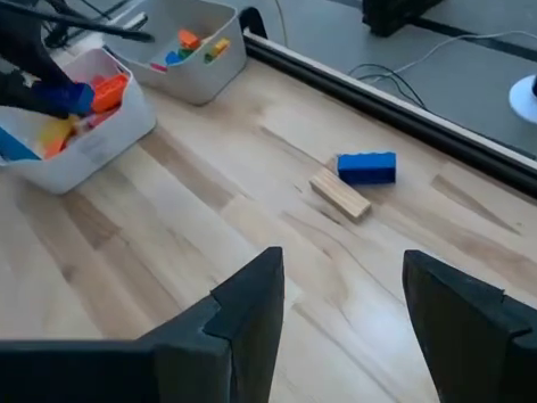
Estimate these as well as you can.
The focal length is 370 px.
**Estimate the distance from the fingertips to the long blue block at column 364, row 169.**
30.4 centimetres

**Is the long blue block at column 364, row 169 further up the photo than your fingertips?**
yes

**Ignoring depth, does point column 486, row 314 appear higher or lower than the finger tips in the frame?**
lower

